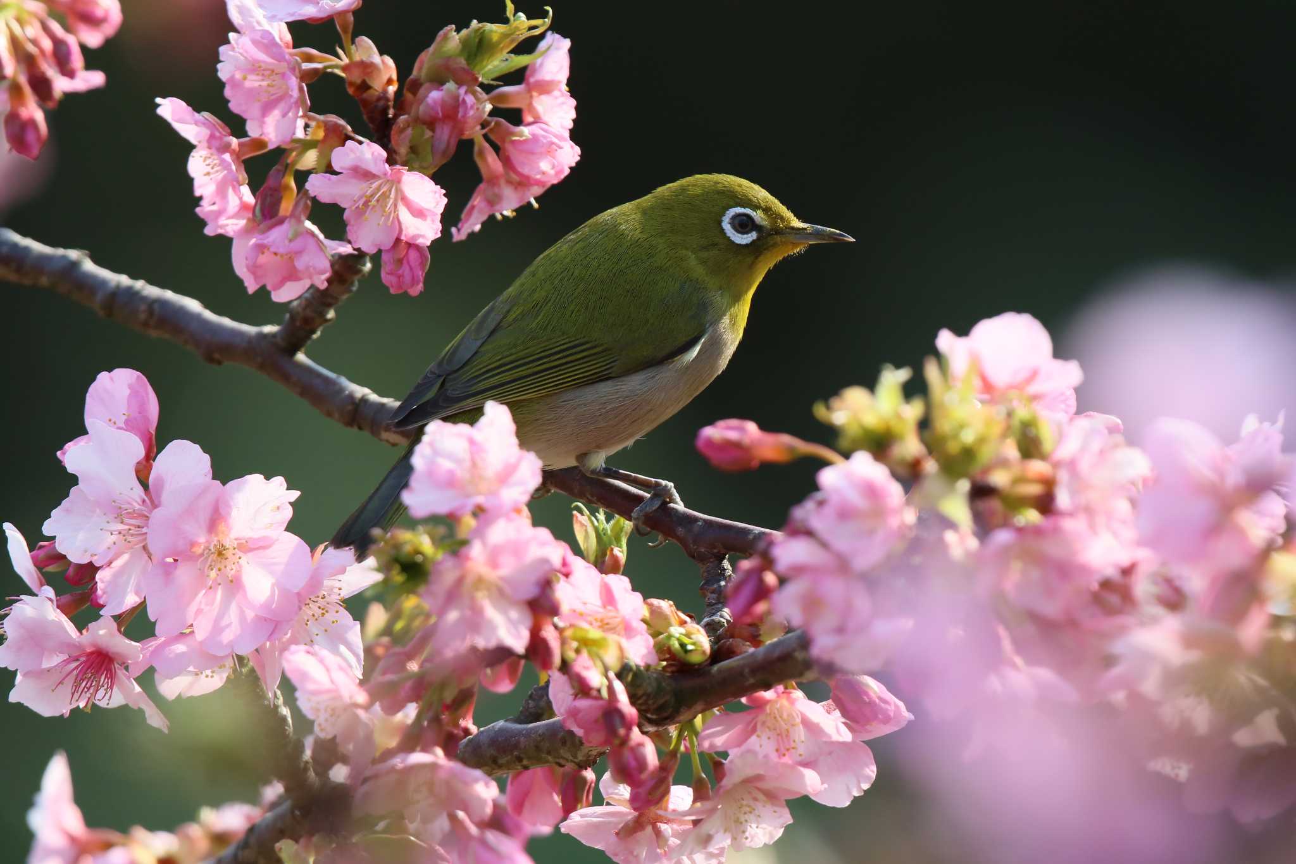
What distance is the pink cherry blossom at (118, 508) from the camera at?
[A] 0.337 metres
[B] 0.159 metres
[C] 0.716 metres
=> A
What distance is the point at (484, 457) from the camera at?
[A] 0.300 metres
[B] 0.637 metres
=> A
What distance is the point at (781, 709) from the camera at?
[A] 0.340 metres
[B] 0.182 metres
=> A
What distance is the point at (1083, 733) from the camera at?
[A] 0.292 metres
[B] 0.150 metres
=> A
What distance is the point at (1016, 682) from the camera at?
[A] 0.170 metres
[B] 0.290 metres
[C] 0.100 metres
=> B
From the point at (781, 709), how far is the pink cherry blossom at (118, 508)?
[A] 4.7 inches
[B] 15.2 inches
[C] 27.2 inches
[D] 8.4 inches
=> A
